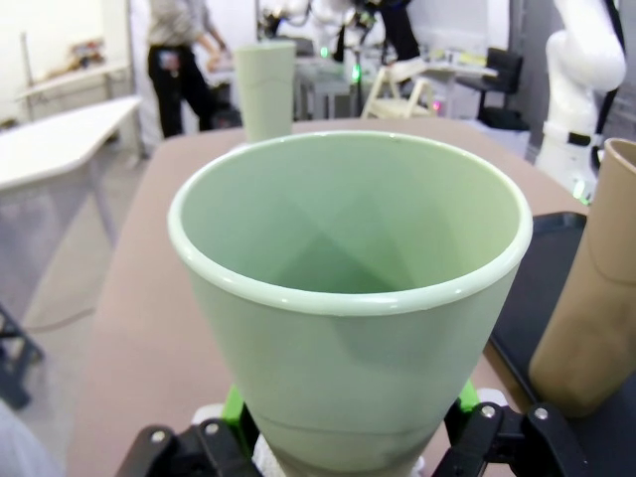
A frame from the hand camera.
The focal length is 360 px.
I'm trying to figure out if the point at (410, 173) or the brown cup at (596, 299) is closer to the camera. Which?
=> the point at (410, 173)
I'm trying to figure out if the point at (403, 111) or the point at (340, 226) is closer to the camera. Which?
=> the point at (340, 226)
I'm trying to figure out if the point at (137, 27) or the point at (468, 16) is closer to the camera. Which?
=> the point at (468, 16)
